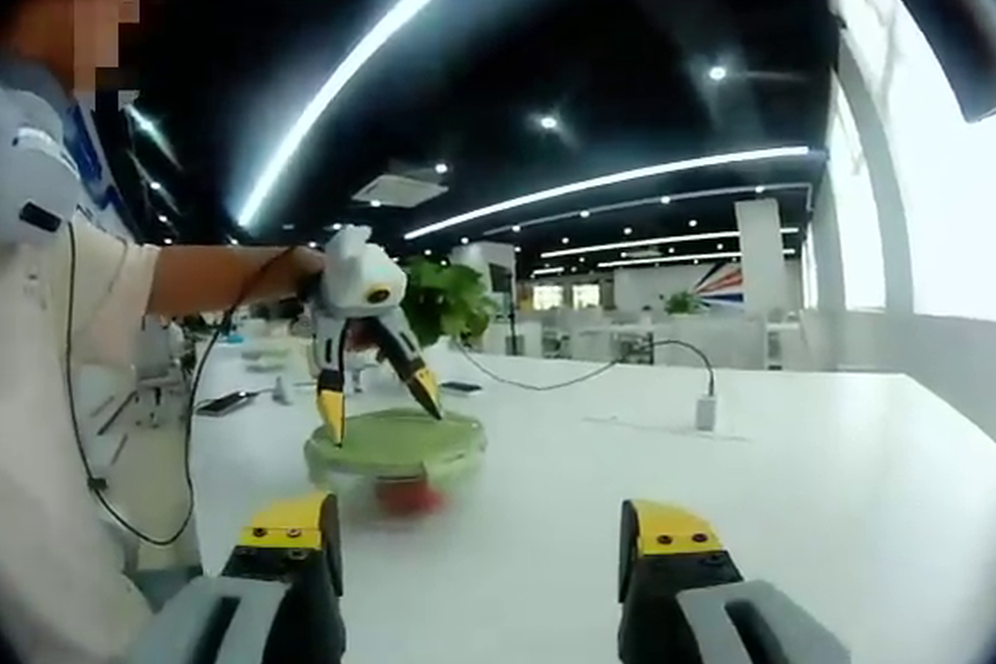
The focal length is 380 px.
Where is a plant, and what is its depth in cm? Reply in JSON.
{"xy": [447, 301], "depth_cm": 79.6}
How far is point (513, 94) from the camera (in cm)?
274.8
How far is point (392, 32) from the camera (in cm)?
168.3
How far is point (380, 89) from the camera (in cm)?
257.4
